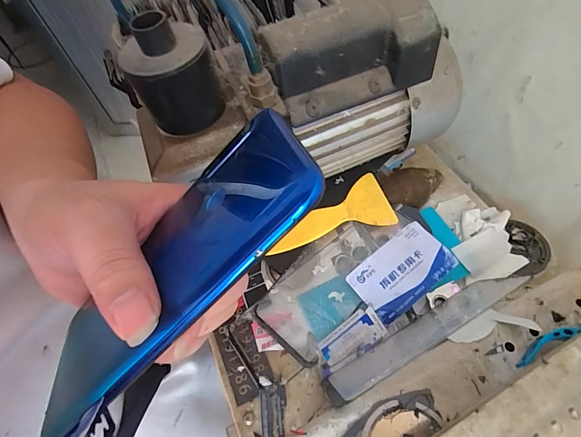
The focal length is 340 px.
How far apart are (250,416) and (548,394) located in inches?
8.26

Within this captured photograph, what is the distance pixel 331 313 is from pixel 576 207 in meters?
0.267

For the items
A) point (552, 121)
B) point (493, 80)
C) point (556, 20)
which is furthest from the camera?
point (493, 80)

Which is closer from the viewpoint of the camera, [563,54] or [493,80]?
[563,54]

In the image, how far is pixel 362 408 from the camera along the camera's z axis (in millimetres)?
199

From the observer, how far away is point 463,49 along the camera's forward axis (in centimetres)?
37.1

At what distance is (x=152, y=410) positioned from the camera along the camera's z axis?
11.22 inches

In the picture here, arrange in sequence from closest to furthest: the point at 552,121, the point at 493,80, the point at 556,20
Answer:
the point at 556,20 → the point at 552,121 → the point at 493,80

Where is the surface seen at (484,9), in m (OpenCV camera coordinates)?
(0.200, -0.215, 0.337)

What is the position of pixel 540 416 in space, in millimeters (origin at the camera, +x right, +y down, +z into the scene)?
(108, 85, 143)

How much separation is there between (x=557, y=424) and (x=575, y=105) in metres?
0.277

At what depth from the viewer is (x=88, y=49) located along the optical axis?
4.737 feet

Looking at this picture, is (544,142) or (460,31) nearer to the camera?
(544,142)

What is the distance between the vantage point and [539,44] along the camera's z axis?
0.960 ft

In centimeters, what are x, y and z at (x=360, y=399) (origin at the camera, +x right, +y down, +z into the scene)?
(4.2, 10.8, 20.2)

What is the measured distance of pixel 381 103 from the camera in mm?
283

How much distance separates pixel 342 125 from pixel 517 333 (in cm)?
19.3

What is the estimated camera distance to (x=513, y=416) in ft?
0.471

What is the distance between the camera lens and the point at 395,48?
0.249 m

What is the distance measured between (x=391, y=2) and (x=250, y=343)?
29.5 centimetres

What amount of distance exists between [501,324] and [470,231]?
12.7 cm

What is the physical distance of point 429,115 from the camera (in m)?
0.294

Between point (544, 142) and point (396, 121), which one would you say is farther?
point (544, 142)
